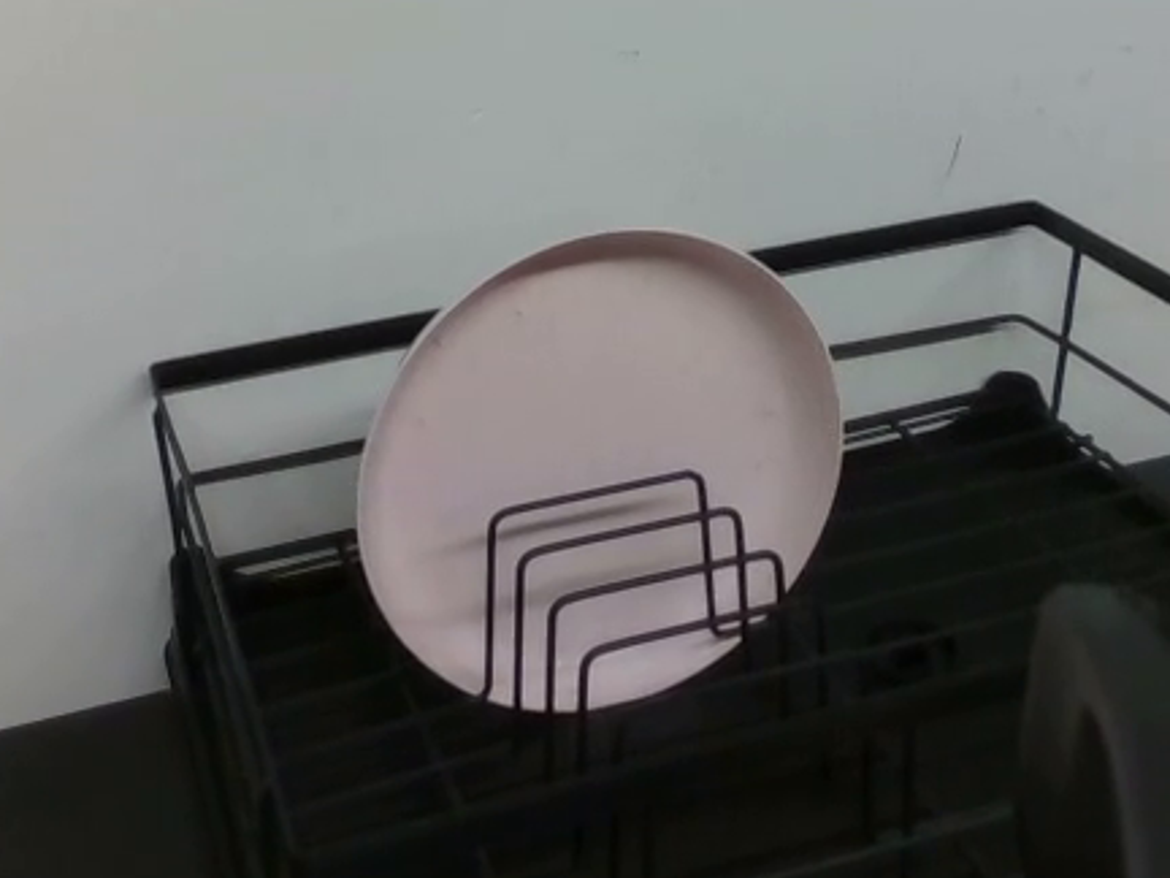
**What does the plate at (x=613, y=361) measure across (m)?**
~0.201 meters

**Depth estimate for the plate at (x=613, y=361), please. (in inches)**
~25.4 inches

